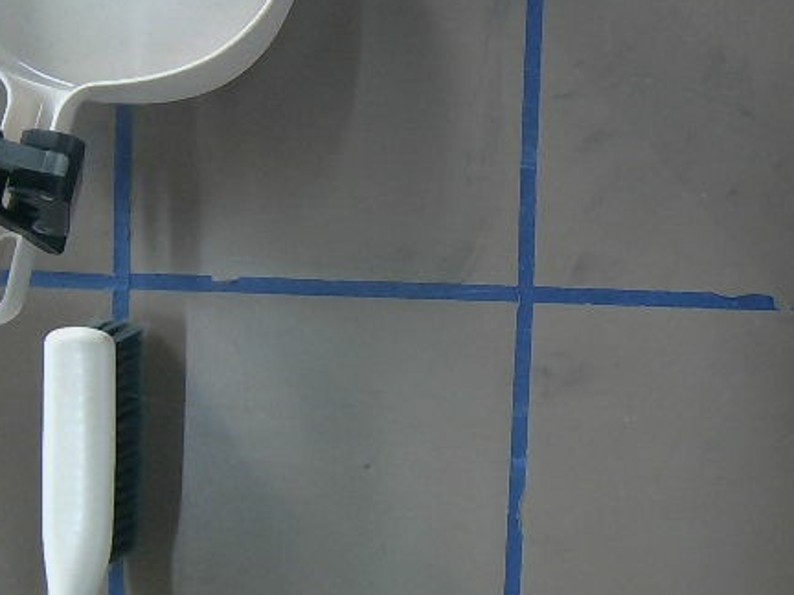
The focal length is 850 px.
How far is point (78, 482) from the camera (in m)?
0.464
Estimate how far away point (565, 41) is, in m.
0.504
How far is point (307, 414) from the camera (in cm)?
51.7
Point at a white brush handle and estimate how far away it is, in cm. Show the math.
Location: (78, 353)
Opposite edges: (45, 555), (107, 558)
Span in the image = √((107 − 45)² + (558 − 555)²) = 62 px
Physical span ≈ 3.2 cm
Depth = focal length × physical span / span in the image = 850 × 3.2 / 62 = 43.9 cm
